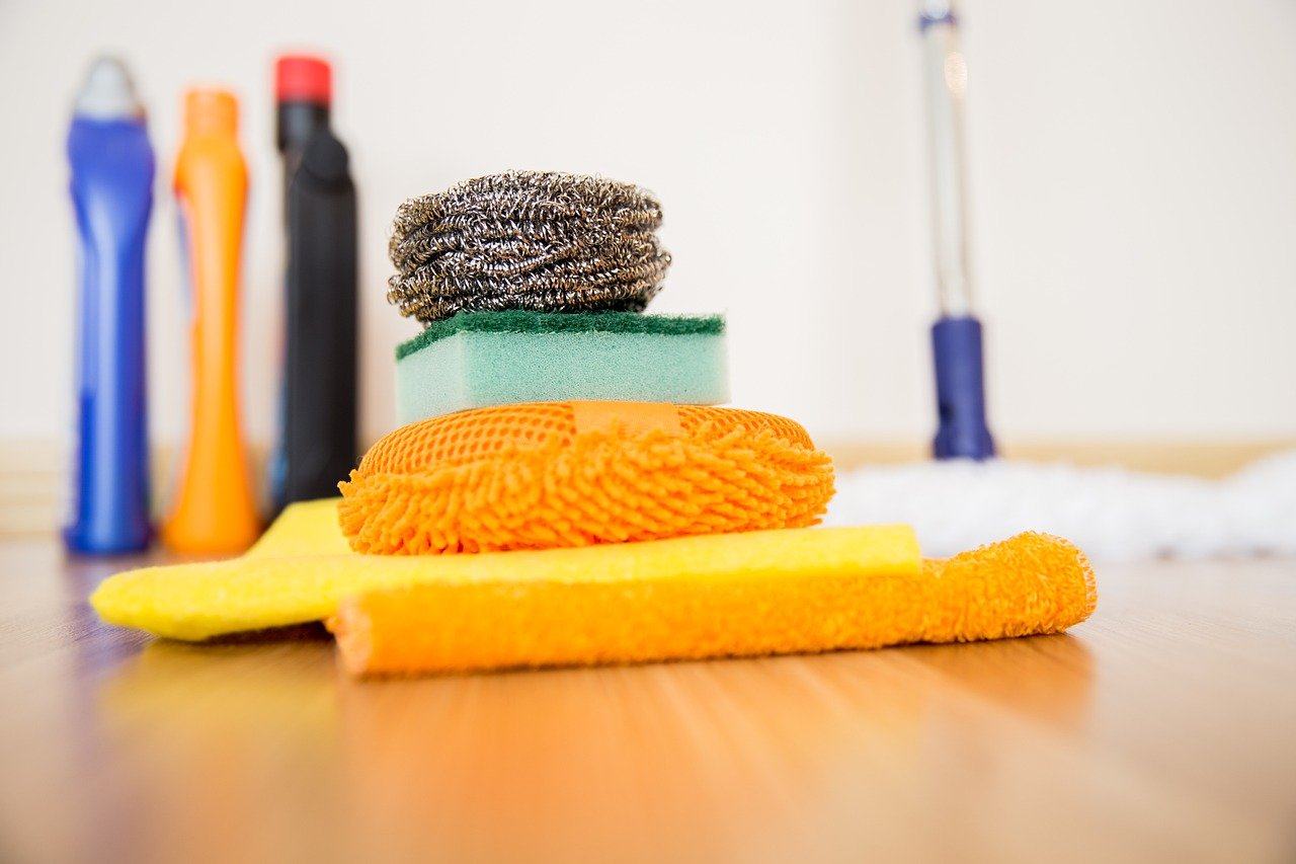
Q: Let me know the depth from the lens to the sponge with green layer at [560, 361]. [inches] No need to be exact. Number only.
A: 15
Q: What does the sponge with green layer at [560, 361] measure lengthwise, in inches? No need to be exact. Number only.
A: 4
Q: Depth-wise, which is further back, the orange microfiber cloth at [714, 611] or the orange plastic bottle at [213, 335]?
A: orange plastic bottle
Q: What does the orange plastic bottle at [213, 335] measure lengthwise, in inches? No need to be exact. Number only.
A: 10
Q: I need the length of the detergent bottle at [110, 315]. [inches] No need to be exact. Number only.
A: 10
